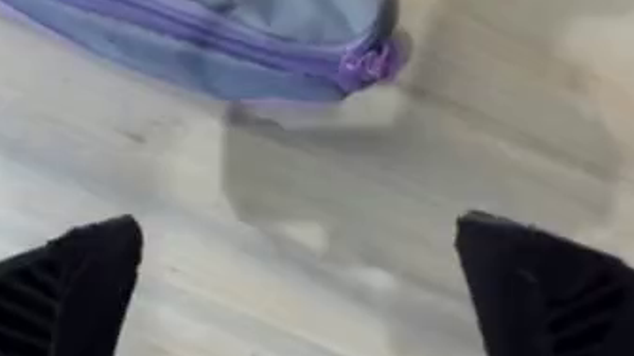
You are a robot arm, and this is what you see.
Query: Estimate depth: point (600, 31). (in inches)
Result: 12.9
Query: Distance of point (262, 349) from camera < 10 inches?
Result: no
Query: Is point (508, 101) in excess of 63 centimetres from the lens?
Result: no
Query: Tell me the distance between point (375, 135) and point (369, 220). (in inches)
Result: 1.8
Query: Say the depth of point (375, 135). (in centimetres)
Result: 35.0
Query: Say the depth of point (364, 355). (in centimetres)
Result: 38.5
